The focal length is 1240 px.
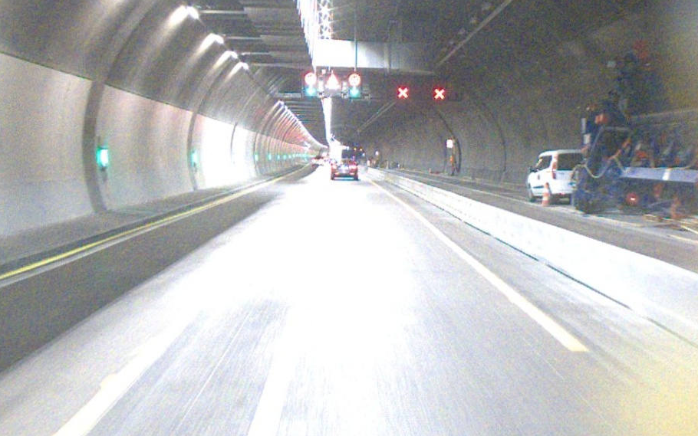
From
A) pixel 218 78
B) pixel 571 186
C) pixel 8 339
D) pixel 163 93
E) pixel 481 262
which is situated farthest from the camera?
pixel 218 78

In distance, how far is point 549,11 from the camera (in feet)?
146

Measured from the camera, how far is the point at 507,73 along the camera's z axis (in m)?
63.2

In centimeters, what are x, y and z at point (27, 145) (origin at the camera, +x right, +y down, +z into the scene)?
(-615, -132, 2374)

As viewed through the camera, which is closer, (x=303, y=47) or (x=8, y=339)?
(x=8, y=339)

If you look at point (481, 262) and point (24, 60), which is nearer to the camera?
point (481, 262)

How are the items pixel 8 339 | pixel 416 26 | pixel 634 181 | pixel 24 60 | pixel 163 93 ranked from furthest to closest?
pixel 416 26 > pixel 163 93 > pixel 634 181 > pixel 24 60 > pixel 8 339

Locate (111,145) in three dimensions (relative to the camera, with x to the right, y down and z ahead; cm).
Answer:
(-621, -180, 3250)

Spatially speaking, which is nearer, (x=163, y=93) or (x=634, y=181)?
(x=634, y=181)

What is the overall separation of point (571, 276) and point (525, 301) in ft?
10.3

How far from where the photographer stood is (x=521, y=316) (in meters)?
12.5

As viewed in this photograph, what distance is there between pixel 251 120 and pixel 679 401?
71.7 metres

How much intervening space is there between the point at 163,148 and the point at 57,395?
3434cm

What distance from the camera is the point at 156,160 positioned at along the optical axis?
4032cm

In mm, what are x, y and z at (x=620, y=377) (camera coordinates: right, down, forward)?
(1916, 1073, 8790)

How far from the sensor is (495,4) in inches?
1919

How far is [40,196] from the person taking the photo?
24.4m

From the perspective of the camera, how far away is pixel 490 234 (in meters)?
25.2

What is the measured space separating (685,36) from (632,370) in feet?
86.5

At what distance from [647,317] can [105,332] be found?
17.2 feet

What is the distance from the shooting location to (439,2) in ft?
174

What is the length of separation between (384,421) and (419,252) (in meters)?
13.1

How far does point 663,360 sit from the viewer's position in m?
9.63
